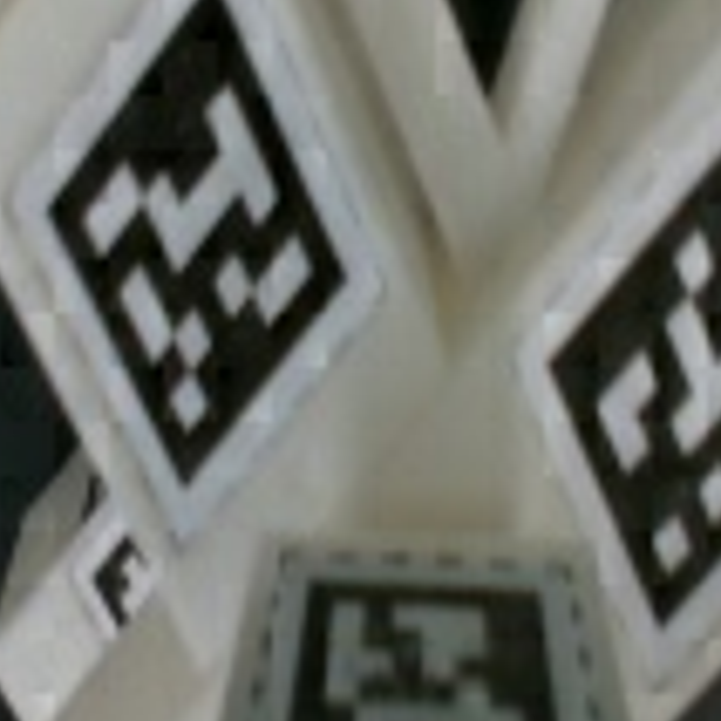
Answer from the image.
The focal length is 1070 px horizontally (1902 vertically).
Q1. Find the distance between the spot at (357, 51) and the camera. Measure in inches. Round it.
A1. 4 in.

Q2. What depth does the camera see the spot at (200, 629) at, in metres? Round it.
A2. 0.11 m.

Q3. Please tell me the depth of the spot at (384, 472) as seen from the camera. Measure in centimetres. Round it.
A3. 10 cm.

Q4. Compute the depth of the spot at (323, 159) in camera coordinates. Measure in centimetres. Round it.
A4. 10 cm.

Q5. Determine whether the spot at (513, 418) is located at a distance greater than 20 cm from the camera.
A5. No.

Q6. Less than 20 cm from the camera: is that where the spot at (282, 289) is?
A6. Yes.

